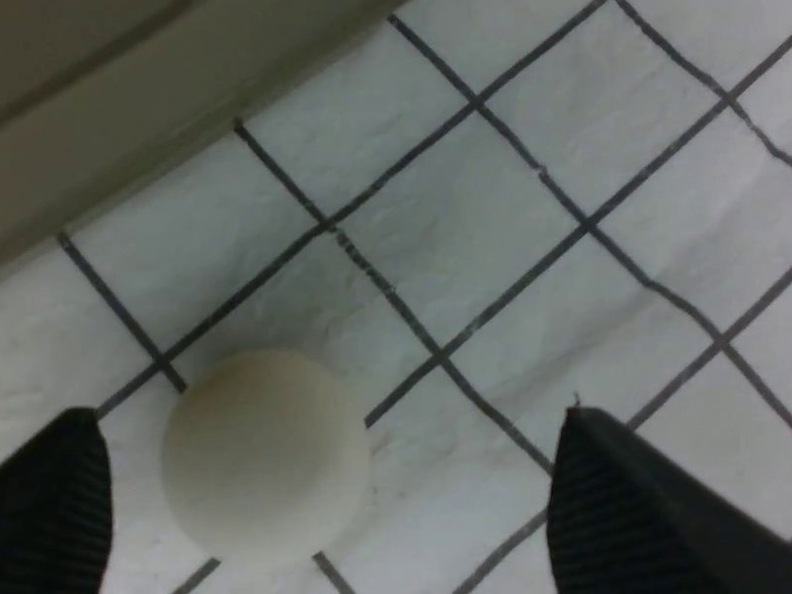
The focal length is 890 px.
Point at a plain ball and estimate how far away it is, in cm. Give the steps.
Pixel: (267, 449)
Endpoints: (181, 526), (352, 395)
Apparent size = √((352 − 181)² + (526 − 395)²) = 215 px
Real size ≈ 4.2 cm
Depth = focal length × real size / apparent size = 890 × 4.2 / 215 = 17.4 cm
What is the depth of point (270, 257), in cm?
20.3
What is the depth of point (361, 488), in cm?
17.3
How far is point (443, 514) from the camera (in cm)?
18.8
